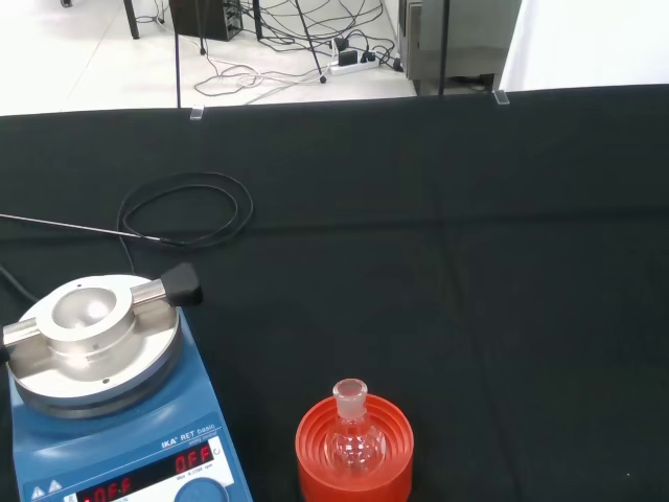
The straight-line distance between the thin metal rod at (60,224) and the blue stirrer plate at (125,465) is 0.422 metres.
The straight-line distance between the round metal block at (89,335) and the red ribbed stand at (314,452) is 0.198 metres.
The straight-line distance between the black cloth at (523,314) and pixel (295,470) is 0.294 metres.
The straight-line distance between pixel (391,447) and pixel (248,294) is 0.263 metres.
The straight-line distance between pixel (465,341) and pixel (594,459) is 0.160 metres.
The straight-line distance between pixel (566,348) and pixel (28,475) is 0.491 metres.
